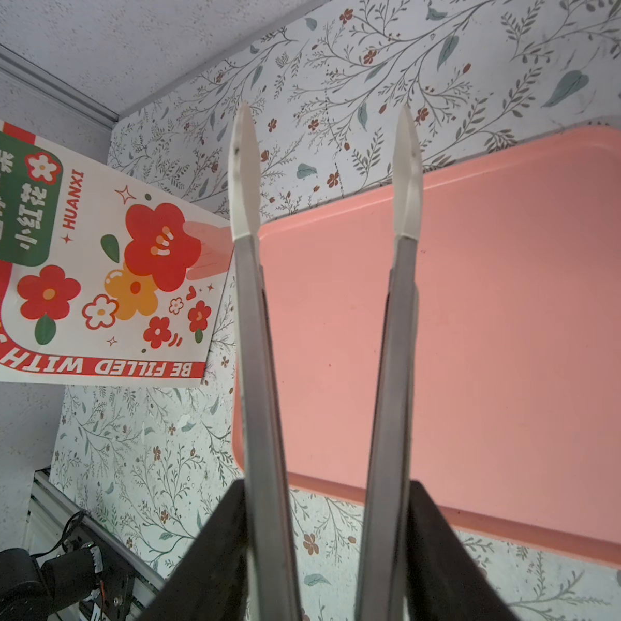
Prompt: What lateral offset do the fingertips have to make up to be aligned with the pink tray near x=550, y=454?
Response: right 0.156 meters

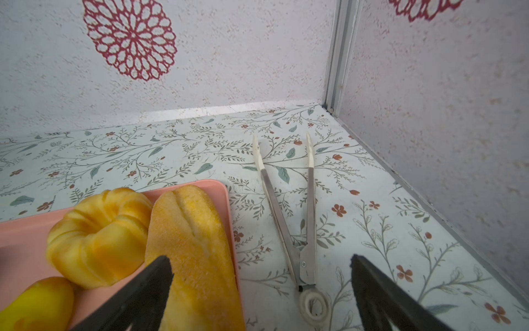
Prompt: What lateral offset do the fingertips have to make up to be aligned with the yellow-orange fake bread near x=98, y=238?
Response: left 0.142 meters

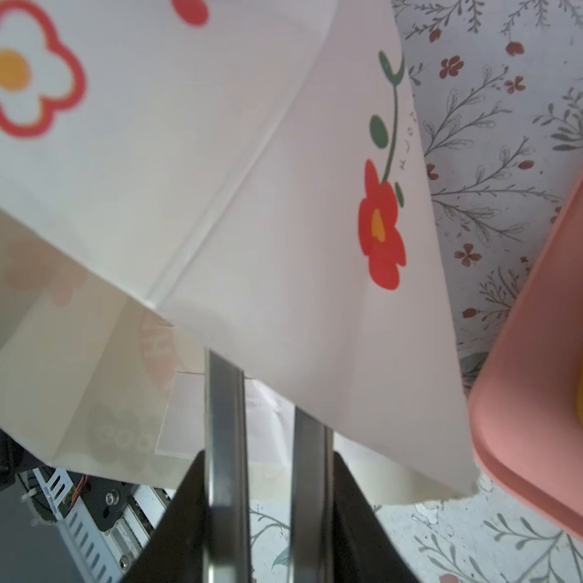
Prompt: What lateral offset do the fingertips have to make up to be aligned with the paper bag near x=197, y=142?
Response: left 0.012 meters

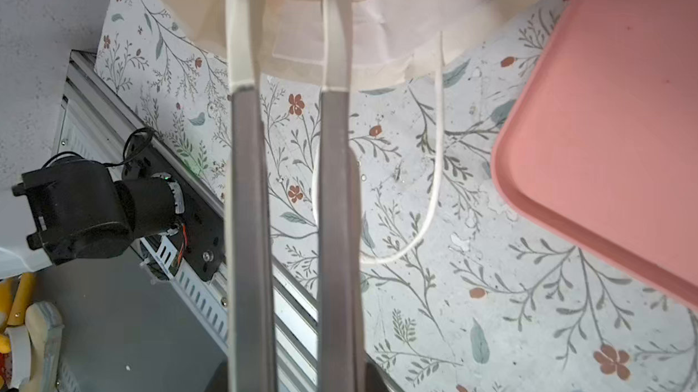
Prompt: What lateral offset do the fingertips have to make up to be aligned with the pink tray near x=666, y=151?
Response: right 0.200 meters

